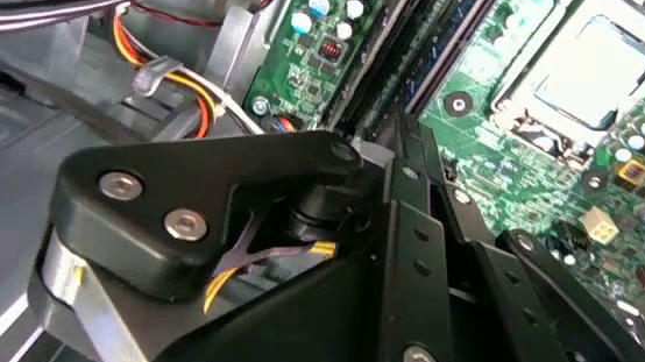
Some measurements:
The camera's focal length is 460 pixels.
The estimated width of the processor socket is five centimetres.
